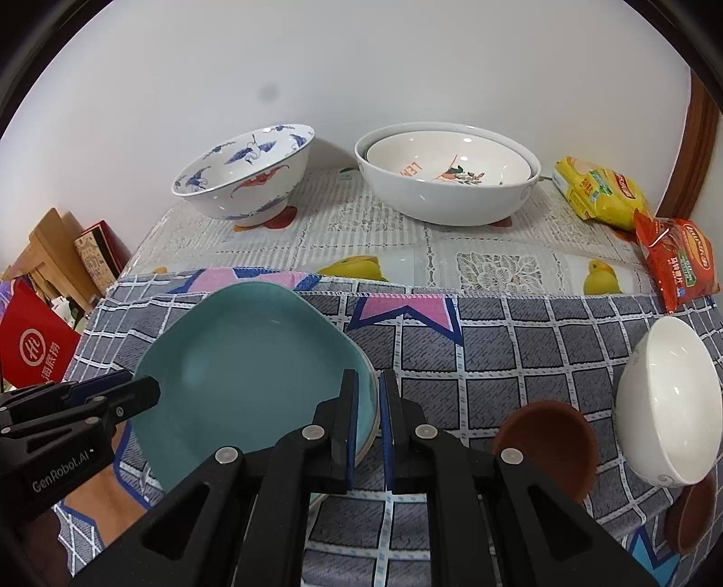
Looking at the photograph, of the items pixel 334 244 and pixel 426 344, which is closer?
pixel 426 344

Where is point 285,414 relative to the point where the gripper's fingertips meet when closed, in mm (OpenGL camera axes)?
(-49, -27, -22)

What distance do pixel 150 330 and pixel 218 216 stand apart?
0.14 m

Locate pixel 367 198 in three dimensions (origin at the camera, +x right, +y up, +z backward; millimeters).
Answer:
(0, 130, -314)

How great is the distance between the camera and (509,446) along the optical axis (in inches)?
4.87

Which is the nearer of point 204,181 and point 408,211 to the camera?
point 408,211

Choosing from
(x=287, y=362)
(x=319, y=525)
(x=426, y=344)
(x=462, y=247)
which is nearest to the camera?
(x=319, y=525)

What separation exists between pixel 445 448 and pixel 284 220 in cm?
29.8

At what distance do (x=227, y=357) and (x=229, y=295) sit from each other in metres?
0.04

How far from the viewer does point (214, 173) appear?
0.31m

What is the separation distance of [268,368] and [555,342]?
205 millimetres

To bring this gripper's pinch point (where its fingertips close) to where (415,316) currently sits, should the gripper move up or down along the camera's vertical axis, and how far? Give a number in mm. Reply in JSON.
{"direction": "up", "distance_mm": 30}

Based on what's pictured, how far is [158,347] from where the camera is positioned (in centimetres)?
14.9

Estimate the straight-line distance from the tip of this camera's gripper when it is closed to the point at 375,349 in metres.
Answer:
0.06

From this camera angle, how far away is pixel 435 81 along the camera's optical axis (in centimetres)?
26.5

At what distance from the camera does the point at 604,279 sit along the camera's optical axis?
0.655 ft

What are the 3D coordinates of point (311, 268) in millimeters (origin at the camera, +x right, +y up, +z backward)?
(-50, 35, -243)

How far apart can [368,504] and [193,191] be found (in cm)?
36.9

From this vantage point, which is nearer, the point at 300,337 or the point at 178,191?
the point at 300,337

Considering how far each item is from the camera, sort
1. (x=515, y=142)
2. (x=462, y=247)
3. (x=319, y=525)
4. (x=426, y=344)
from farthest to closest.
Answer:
(x=515, y=142), (x=462, y=247), (x=426, y=344), (x=319, y=525)

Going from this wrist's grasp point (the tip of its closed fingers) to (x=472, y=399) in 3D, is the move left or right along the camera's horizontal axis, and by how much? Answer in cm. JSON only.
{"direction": "right", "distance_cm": 6.5}

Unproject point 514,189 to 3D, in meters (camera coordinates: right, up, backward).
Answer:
(0.120, 0.097, -0.191)

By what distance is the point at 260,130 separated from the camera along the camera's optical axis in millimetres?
314

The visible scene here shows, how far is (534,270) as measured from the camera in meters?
0.21

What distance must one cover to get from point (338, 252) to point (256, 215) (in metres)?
0.12

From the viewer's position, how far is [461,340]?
186 mm

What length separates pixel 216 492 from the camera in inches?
1.95
